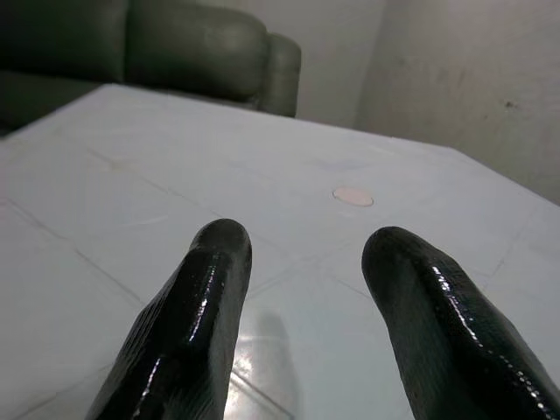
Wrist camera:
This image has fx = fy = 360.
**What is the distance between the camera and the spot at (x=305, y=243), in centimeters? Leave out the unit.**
30.4

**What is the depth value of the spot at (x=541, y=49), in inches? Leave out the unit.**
31.8

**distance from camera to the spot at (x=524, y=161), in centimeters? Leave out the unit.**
81.5

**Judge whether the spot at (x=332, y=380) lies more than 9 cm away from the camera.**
yes

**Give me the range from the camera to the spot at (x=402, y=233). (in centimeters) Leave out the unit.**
9.5

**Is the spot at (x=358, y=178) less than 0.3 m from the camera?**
no

